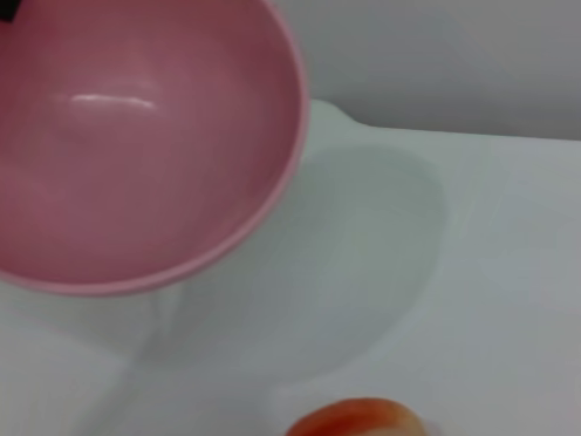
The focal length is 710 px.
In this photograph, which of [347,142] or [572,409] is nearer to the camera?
[572,409]

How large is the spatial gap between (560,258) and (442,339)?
0.228ft

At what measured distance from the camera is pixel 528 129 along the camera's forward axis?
414 millimetres

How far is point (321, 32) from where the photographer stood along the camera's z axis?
0.424 metres

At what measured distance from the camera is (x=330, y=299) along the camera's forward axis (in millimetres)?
360

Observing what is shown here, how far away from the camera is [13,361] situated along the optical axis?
1.304 ft

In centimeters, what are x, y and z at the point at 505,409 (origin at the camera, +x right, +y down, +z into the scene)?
(8.7, 7.8, 29.0)

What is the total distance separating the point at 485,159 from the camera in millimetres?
396

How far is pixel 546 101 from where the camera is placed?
1.289ft

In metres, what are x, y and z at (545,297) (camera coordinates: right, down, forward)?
(0.116, 0.036, 0.322)

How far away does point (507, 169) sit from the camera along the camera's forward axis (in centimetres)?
38.6

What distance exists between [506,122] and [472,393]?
18.2 centimetres

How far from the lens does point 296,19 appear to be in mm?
425

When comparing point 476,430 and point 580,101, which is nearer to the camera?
point 476,430

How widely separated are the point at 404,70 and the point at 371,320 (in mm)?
160

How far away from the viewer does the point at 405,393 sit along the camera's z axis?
0.310 meters

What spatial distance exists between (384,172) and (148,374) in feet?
0.568

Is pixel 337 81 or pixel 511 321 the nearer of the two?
pixel 511 321

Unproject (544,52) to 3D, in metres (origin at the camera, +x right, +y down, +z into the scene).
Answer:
(0.132, -0.086, 0.369)

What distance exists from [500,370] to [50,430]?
0.218 m

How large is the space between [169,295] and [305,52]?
173 mm
